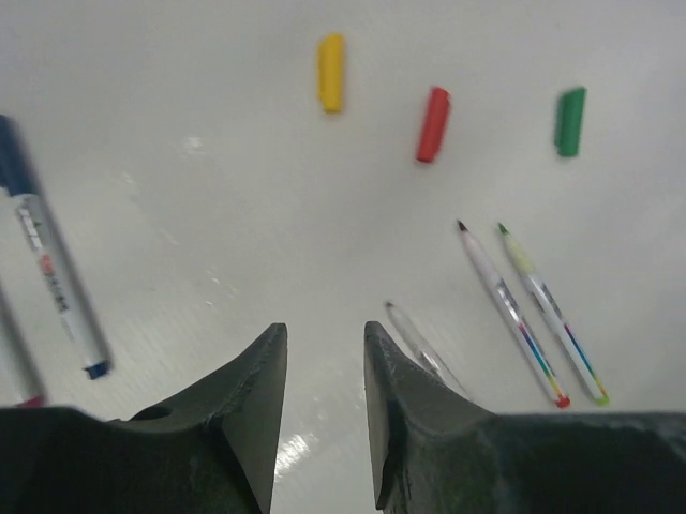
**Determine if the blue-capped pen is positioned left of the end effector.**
Yes.

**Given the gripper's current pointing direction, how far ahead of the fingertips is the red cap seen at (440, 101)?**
14.6 centimeters.

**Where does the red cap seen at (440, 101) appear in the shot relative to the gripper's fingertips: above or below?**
Above.

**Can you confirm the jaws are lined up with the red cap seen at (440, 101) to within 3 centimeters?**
No.

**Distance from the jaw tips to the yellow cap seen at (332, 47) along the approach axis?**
15.8 centimeters.

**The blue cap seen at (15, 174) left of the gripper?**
Yes.

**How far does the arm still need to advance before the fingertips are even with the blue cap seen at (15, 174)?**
8.9 centimeters.

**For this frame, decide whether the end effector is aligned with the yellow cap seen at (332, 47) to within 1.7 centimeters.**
No.

